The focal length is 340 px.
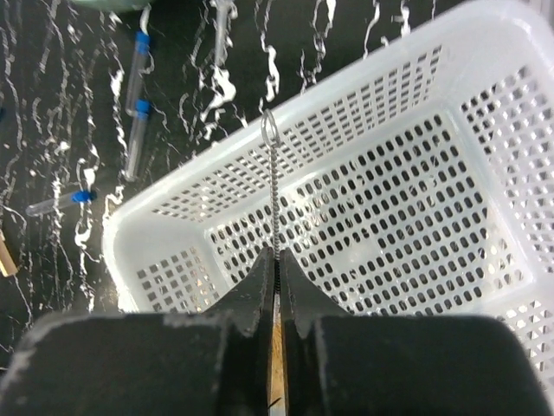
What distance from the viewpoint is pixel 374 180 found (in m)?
0.323

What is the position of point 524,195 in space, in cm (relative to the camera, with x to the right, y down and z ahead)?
(19.9, -1.3, 27.4)

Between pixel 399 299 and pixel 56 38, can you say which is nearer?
pixel 399 299

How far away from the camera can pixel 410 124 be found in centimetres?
31.2

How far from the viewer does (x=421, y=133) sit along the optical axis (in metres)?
0.315

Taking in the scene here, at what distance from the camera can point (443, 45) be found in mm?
220

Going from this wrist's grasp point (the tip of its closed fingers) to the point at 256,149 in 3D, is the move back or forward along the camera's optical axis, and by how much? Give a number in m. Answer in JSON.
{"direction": "forward", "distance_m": 0.106}

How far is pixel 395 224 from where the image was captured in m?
0.323

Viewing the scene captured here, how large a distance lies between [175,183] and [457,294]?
27.2 centimetres

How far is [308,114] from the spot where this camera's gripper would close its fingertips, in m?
0.127

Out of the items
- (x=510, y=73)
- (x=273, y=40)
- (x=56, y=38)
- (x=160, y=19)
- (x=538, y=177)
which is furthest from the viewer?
(x=56, y=38)

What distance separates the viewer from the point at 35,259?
1.367 ft

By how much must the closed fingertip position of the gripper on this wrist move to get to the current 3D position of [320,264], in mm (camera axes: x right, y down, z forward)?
(42, 33, 189)

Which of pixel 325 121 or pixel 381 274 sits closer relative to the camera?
pixel 325 121

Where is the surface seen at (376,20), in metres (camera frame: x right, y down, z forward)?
(0.091, -0.180, 0.316)

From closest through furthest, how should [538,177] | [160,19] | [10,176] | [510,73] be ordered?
1. [510,73]
2. [538,177]
3. [160,19]
4. [10,176]

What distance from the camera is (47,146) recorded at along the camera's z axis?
0.400 meters

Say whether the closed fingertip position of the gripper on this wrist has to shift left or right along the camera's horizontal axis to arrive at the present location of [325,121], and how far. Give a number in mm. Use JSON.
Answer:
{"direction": "right", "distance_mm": 36}

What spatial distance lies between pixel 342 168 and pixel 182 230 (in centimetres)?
16.7

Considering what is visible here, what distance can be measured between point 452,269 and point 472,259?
0.066 ft

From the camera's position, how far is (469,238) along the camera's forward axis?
31.1 cm

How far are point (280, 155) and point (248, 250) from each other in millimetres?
118

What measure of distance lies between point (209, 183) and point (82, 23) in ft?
0.888

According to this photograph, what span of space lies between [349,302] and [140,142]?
0.345m

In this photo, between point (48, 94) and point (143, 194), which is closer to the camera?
point (143, 194)

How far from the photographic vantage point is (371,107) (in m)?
0.269

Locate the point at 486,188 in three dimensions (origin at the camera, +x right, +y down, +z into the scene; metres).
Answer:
(0.187, -0.021, 0.304)
